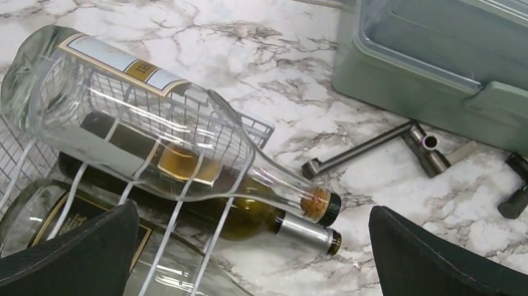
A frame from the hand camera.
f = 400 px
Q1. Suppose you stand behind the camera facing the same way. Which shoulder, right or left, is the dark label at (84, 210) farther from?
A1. right

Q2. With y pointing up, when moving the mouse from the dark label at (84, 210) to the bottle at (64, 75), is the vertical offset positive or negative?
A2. positive

